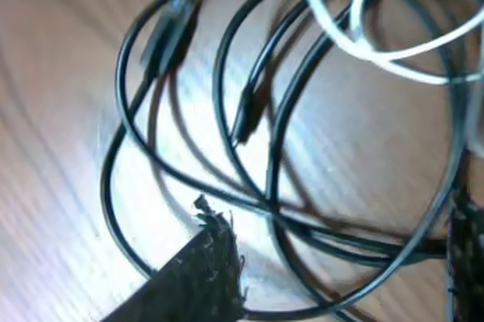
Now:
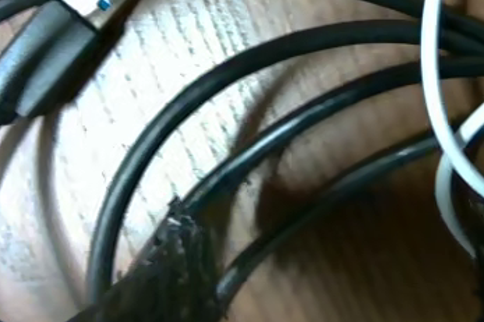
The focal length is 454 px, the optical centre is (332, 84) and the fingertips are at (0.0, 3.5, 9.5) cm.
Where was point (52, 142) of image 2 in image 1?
[176, 88]
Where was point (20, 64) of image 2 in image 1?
[156, 45]
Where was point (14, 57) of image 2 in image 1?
[153, 43]
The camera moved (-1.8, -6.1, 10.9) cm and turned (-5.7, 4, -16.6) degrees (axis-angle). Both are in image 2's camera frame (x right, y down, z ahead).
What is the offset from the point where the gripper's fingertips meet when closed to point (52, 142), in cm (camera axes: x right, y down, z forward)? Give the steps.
Match in image 1: (176, 88)
Lens distortion: small
With the camera's turn undone = (176, 88) rotated by (5.7, -4, 16.6) degrees = (151, -8)
Shift in y = -8 - 142 = -150 px
Pixels from centre = -8 - 84 = -92 px
Depth = (focal length * move down - pixels from centre * move ahead) / shift = (454 * (-6.1) - (-92) * 10.9) / (-150) = (-2769.4 - (-1002.8)) / (-150) = -1766.6 / (-150) = 11.8 cm
Right of the camera = (x - centre x) * depth / focal length = (52 - 332) * 11.8 / 454 = -7.3 cm
Down from the camera = (y - centre y) * depth / focal length = (142 - 84) * 11.8 / 454 = 1.5 cm
Offset = (right, down, depth) - fingertips = (-7.3, 1.5, 11.8) - (0.0, 3.5, 9.5) = (-7.3, -2.0, 2.3) cm
Would the fingertips close on that exact spot? no
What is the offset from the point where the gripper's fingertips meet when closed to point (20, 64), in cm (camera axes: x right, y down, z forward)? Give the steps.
Match in image 1: (156, 45)
Lens distortion: small
With the camera's turn undone = (156, 45) rotated by (5.7, -4, 16.6) degrees = (141, -58)
Shift in y = -58 - 64 = -122 px
Pixels from centre = -58 - 84 = -142 px
Depth = (focal length * move down - pixels from centre * move ahead) / shift = (454 * (-6.1) - (-142) * 10.9) / (-122) = (-2769.4 - (-1547.8)) / (-122) = -1221.6 / (-122) = 10.0 cm
Right of the camera = (x - centre x) * depth / focal length = (20 - 332) * 10.0 / 454 = -6.9 cm
Down from the camera = (y - centre y) * depth / focal length = (64 - 84) * 10.0 / 454 = -0.4 cm
Offset = (right, down, depth) - fingertips = (-6.9, -0.4, 10.0) - (0.0, 3.5, 9.5) = (-6.9, -3.9, 0.5) cm
Would the fingertips close on that exact spot? no
